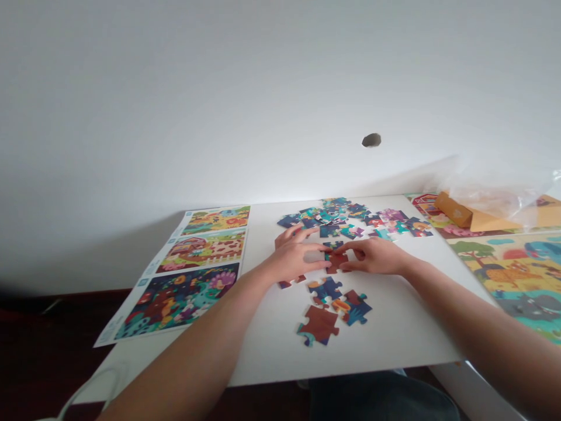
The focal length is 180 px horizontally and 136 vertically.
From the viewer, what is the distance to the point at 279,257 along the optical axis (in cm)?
31.5

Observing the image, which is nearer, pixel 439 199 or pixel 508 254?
pixel 508 254

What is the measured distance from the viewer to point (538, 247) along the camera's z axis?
0.235 meters

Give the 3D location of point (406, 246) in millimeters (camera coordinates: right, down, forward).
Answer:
(256, 100, 322)

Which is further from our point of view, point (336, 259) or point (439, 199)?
point (439, 199)

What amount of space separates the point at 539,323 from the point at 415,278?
180 mm

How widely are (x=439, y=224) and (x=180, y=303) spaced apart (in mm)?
541

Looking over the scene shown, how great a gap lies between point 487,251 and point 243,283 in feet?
1.468

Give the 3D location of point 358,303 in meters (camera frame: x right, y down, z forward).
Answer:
(0.120, 0.189, 0.261)

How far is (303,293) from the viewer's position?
0.303 m

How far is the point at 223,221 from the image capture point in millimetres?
527

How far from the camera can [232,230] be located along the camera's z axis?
0.487 m

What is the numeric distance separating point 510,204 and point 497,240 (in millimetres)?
103

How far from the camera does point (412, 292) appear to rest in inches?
9.69

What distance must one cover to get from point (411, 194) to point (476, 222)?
0.203m

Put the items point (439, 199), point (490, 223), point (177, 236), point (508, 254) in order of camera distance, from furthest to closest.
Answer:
point (177, 236), point (439, 199), point (490, 223), point (508, 254)

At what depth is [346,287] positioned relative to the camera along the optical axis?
28.9 centimetres

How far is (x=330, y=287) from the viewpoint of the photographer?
0.297 meters

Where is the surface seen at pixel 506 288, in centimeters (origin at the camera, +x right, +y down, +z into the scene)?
(35.4, 16.6, 20.7)

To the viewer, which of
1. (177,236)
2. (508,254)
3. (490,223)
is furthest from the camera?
(177,236)

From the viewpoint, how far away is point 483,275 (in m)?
0.232

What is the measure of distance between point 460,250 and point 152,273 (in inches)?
23.49

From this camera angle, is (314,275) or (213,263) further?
(213,263)
